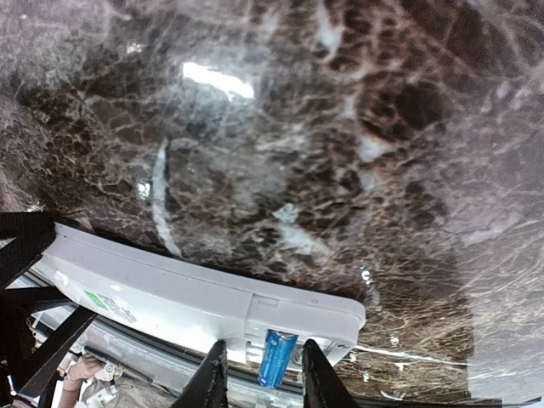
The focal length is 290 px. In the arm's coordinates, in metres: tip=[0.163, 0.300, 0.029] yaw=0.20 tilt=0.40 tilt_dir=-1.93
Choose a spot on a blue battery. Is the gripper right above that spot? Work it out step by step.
Blue battery: at (277, 357)
Spot straight below the gripper: (265, 352)
Offset right in the picture ≈ 0.005 m
Offset up in the picture ≈ 0.002 m
Picture right, in the arm's axes = (cos(yaw), sin(yaw)) = (cos(0.20), sin(0.20)) = (0.980, 0.199)
Picture up, in the arm's axes = (-sin(yaw), cos(yaw)) = (-0.199, 0.980)
Move = offset right × picture right + offset up × picture up = 0.005 × (0.980, 0.199) + 0.002 × (-0.199, 0.980) = (0.005, 0.003) m
Target = tip + move = (0.163, 0.300) + (0.005, 0.003) = (0.168, 0.303) m
Distance to move = √(0.005² + 0.003²) = 0.006 m
Lined up (within 0.02 m)? 0.006 < 0.02, so yes
